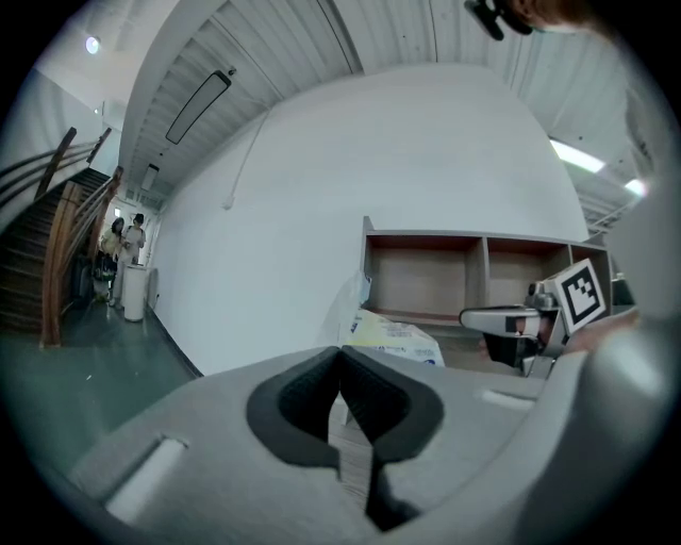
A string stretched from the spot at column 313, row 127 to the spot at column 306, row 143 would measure 15.5 centimetres.
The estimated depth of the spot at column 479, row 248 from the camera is 32.8 centimetres.
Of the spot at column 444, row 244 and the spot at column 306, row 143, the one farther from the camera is the spot at column 306, row 143.
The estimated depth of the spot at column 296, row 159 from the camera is 78.8 centimetres.
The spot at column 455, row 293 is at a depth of 42.9 centimetres.
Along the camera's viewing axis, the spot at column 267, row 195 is 81.2 centimetres out.
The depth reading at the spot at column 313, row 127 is 80.1 centimetres.
